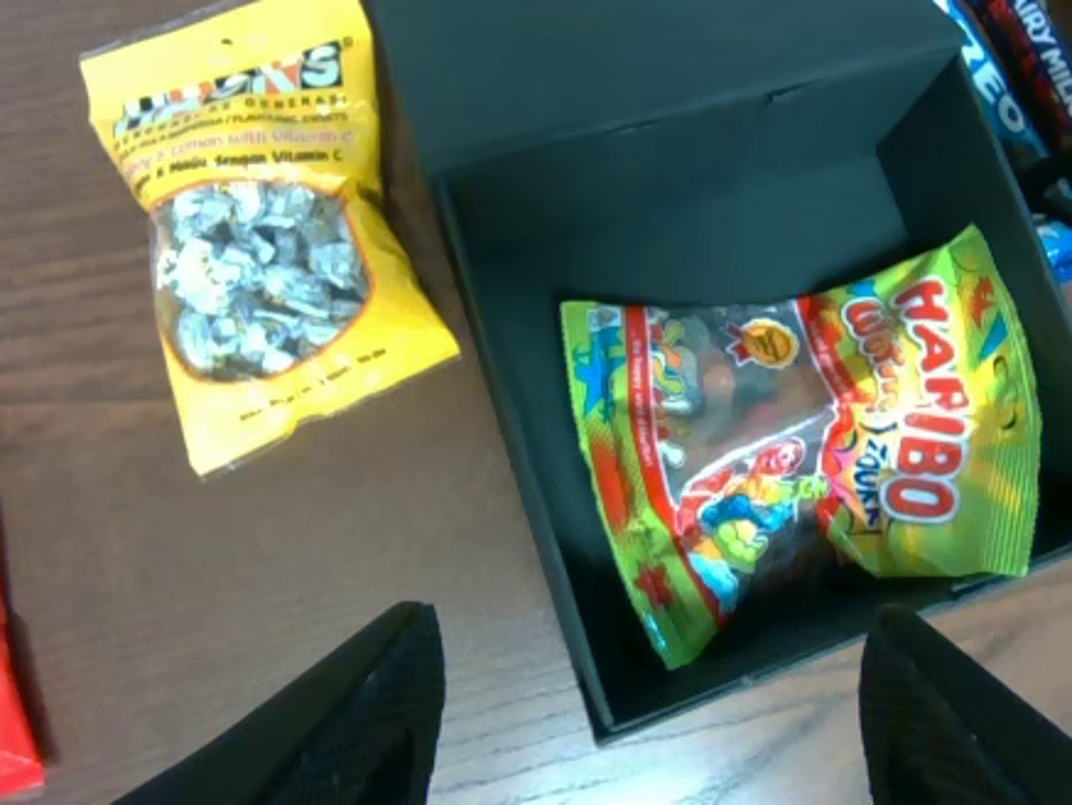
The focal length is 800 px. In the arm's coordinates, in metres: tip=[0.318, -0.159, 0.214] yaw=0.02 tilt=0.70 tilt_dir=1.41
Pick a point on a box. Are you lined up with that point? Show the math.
Box: at (692, 106)
Where the gripper would land if lowered vertically: (565, 589)
Error right in the image ≈ 0.036 m
Error up in the image ≈ 0.154 m
Image right, in the arm's axes = (cos(yaw), sin(yaw)) = (cos(0.02), sin(0.02)) = (1.000, 0.020)
Image up, in the arm's axes = (-sin(yaw), cos(yaw)) = (-0.020, 1.000)
Move = error right × image right + error up × image up = 0.036 × (1.000, 0.020) + 0.154 × (-0.020, 1.000) = (0.033, 0.155) m
Goal = tip + move = (0.318, -0.159) + (0.033, 0.155) = (0.351, -0.004) m
Distance to move = √(0.033² + 0.155²) = 0.158 m
Lined up (within 0.02 m)? 0.158 ≥ 0.02, so no
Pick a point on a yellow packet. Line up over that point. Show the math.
Yellow packet: at (234, 94)
Where the gripper would land if lowered vertically: (565, 589)
Error right in the image ≈ -0.125 m
Error up in the image ≈ 0.172 m
Image right, in the arm's axes = (cos(yaw), sin(yaw)) = (cos(0.02), sin(0.02)) = (1.000, 0.020)
Image up, in the arm's axes = (-sin(yaw), cos(yaw)) = (-0.020, 1.000)
Move = error right × image right + error up × image up = -0.125 × (1.000, 0.020) + 0.172 × (-0.020, 1.000) = (-0.128, 0.169) m
Goal = tip + move = (0.318, -0.159) + (-0.128, 0.169) = (0.190, 0.010) m
Distance to move = √((-0.128)² + 0.169²) = 0.212 m
Lined up already (within 0.02 m)? 0.212 ≥ 0.02, so no
